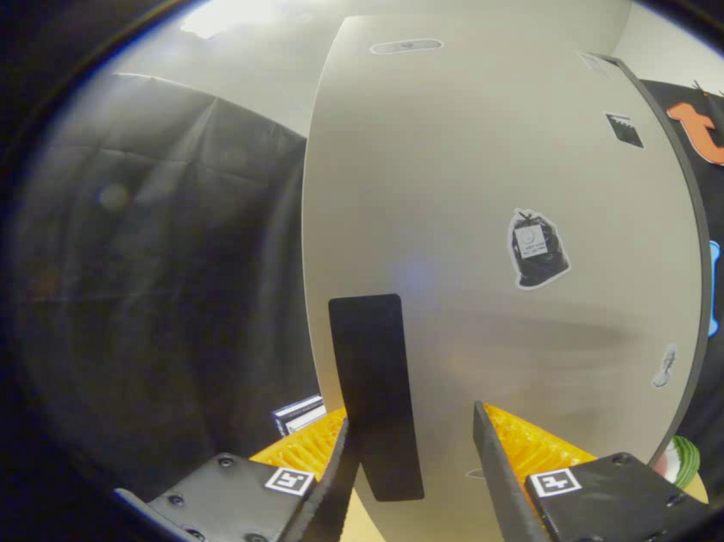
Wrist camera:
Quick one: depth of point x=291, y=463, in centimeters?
8.2
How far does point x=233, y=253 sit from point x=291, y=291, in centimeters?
23.4
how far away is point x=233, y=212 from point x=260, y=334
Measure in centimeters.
41.4
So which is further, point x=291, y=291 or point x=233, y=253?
point x=291, y=291
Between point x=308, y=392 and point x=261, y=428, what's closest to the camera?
point x=261, y=428
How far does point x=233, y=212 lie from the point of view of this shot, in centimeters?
77.5
